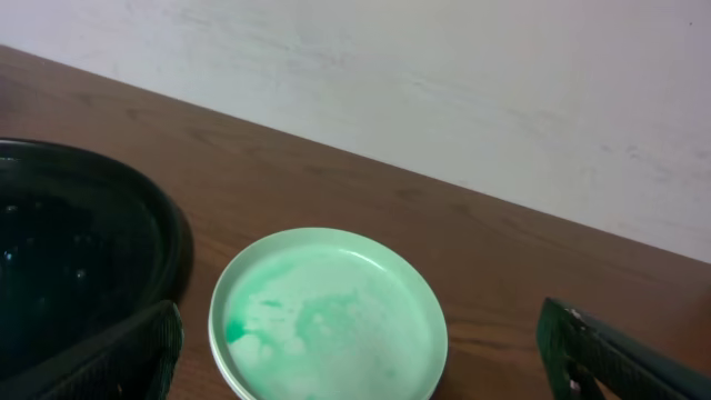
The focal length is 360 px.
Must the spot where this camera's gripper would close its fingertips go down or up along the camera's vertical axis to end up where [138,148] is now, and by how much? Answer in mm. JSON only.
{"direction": "up", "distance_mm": 101}

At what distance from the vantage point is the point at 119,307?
26.4 cm

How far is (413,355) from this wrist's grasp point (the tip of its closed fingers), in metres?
0.21

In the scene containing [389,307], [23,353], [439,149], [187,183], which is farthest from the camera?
[439,149]

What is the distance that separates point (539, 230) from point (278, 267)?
41.3 centimetres

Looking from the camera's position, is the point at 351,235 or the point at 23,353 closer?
the point at 23,353

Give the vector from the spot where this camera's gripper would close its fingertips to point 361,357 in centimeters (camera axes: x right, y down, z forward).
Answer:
(0.7, 8.5, 17.7)

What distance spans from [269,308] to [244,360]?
0.05 m

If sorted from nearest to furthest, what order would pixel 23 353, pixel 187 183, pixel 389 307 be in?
pixel 23 353, pixel 389 307, pixel 187 183

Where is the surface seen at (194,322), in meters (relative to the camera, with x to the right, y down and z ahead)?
(-0.120, 0.095, 0.275)

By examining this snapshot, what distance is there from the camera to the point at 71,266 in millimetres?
286

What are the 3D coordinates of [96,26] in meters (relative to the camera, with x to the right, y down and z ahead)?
(-0.437, -0.294, 0.608)

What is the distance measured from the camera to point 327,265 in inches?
13.45

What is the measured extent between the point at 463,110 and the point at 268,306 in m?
0.42

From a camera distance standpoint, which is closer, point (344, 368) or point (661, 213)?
point (344, 368)

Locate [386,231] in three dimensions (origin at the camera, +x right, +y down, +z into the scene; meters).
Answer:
(0.041, 0.041, 0.442)

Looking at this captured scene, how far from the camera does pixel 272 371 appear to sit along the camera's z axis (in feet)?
0.81

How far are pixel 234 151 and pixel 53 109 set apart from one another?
0.839 feet

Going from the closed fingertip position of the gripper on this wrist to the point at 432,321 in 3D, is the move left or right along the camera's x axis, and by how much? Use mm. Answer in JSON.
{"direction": "right", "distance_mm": 68}

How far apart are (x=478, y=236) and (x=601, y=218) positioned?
26.1 centimetres

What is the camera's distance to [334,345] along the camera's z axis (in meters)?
0.28

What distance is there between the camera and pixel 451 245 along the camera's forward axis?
1.478 feet

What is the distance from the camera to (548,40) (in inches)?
19.26

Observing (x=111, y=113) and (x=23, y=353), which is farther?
(x=111, y=113)

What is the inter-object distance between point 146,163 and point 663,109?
699 mm

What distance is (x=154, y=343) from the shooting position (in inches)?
3.32

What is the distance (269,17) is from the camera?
1.785 ft
